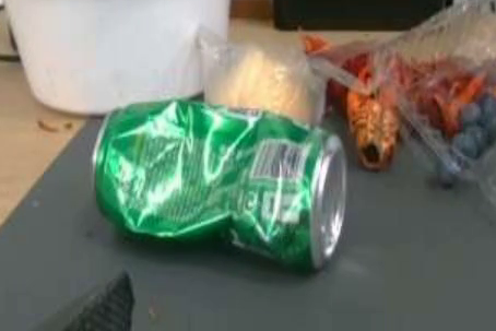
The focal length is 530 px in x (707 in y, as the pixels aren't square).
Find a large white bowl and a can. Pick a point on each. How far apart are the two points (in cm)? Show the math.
Large white bowl: at (107, 16), depth ≈ 42.0 cm
Can: at (184, 169), depth ≈ 30.5 cm
Offset across the image ≈ 13.2 cm
Depth offset = 42.0 - 30.5 = 11.5 cm
Straight-line distance = √(offset across the image² + depth offset²) = √(13.2² + 11.5²) = 17.5 cm
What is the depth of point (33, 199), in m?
0.360
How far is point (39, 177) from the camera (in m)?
0.385
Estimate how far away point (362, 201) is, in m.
0.355
